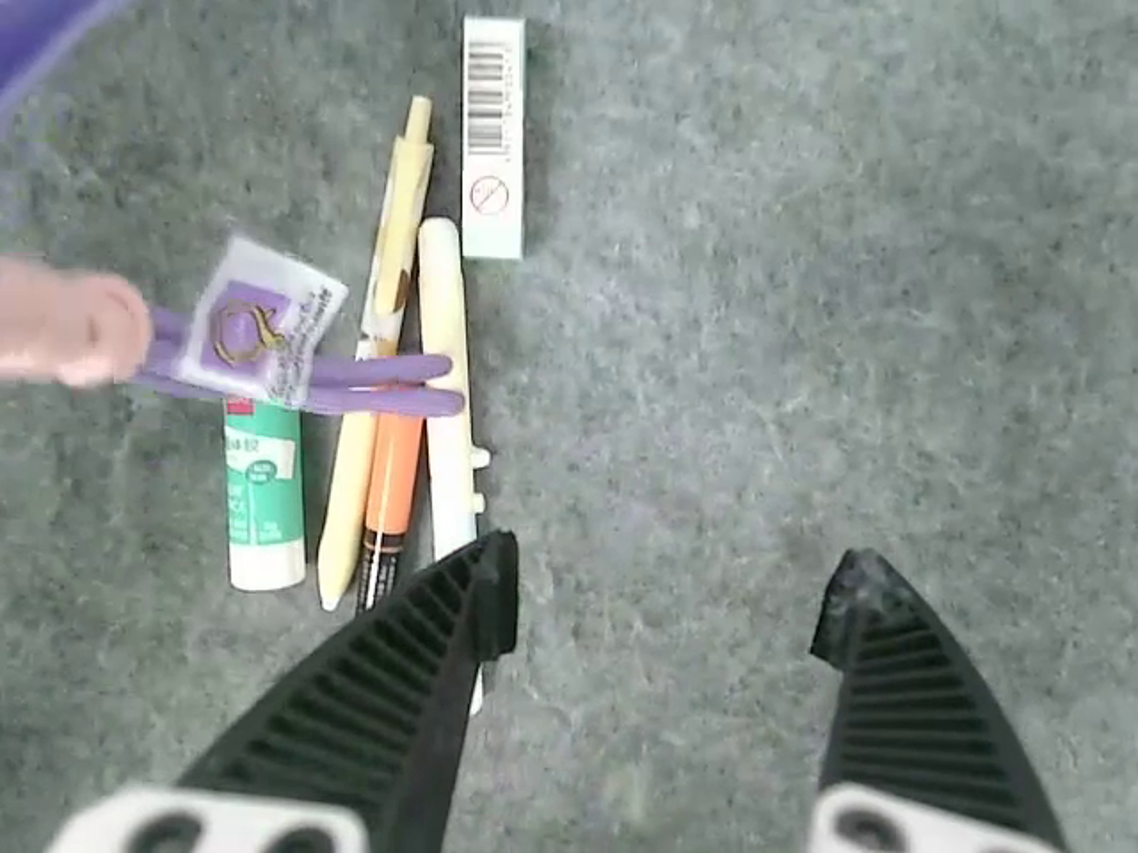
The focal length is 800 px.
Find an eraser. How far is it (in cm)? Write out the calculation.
Pixel: (493, 134)
Opposite edges: (461, 137), (523, 137)
Apparent size = 523 - 461 = 62 px
Actual size: about 1.6 cm
Distance from the camera = focal length * actual size / apparent size = 800 * 1.6 / 62 = 20.6 cm
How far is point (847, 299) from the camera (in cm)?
23.0
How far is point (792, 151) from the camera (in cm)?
22.7
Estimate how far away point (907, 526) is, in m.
0.236
